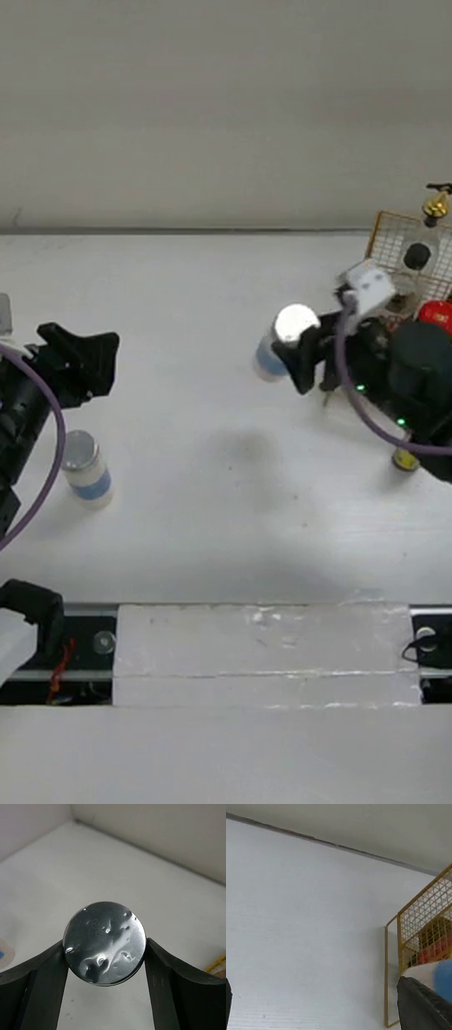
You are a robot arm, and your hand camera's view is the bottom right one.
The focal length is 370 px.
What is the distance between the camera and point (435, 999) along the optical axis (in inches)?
4.39

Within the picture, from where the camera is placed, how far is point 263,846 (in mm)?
648

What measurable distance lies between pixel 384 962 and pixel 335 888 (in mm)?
162

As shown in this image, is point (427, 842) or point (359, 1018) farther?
point (427, 842)

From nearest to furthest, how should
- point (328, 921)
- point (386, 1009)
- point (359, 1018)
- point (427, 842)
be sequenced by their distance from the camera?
point (359, 1018) < point (386, 1009) < point (328, 921) < point (427, 842)

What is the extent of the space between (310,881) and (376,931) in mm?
150

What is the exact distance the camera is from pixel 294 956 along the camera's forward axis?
54.7 centimetres

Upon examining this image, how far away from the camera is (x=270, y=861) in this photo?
637mm

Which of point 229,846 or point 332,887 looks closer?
point 229,846

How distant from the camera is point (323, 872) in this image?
0.694 meters

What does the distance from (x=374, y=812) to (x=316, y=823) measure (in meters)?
0.118

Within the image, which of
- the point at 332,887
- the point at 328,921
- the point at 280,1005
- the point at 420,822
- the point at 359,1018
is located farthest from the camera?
the point at 420,822

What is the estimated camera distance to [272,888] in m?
0.603

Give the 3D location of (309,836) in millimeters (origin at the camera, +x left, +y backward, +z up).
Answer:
(60, -756, 161)

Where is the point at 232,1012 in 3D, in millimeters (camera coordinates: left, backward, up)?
(131, -447, -118)

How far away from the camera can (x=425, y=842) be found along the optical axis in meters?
0.856

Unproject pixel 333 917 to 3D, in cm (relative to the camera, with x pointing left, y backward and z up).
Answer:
(1.0, -63.9, -0.2)

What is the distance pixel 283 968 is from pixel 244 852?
21.5 centimetres

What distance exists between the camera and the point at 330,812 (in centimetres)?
72.4

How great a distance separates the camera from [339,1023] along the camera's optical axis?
0.522 meters

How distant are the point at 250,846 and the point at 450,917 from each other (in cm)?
34.7

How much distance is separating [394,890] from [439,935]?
228mm
